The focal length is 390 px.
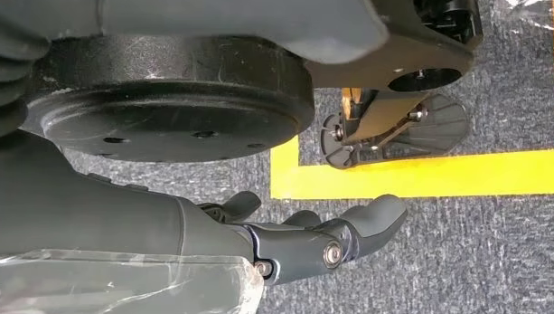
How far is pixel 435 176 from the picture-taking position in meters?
0.714

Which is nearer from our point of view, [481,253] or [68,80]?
[68,80]

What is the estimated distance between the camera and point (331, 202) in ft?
2.716

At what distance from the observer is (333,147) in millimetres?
808

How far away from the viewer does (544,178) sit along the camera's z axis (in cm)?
61.9

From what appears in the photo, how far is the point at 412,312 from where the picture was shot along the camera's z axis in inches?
28.08

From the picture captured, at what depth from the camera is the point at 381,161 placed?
764 millimetres

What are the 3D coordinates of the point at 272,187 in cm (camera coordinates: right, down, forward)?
(-0.8, 7.1, 91.1)

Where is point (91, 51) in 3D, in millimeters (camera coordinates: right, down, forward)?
(-62, -35, 132)

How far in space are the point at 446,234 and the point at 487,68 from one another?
0.313m

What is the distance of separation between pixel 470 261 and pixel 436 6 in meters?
0.555

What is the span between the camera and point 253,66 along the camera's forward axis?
5.70 inches

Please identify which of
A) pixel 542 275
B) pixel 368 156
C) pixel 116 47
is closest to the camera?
pixel 116 47

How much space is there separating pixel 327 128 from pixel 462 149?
26.7cm

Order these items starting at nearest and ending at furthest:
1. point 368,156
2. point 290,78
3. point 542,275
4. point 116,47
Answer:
point 116,47 → point 290,78 → point 542,275 → point 368,156

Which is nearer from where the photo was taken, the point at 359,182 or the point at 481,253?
the point at 481,253

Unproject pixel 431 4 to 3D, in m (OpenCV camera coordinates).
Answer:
(0.104, -0.102, 0.252)

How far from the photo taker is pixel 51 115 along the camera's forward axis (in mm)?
148

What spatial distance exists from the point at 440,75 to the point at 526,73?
47.4cm

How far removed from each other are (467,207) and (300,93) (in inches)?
24.52

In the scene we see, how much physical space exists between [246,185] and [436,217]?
448mm

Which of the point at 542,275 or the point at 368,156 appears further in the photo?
the point at 368,156

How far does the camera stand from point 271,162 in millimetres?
921
